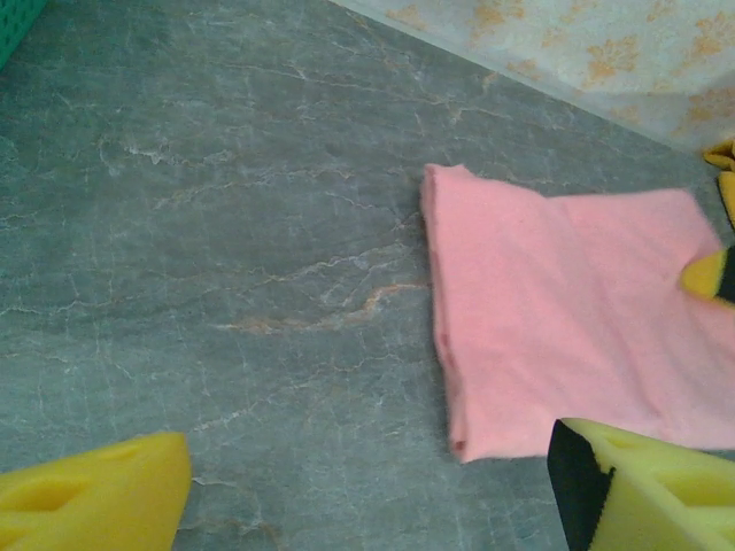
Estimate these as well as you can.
Query: I'd like the distance from the camera to the pink shirt at (550,334).
Result: 307 mm.
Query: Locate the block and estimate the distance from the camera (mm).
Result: I don't see any block in this image.
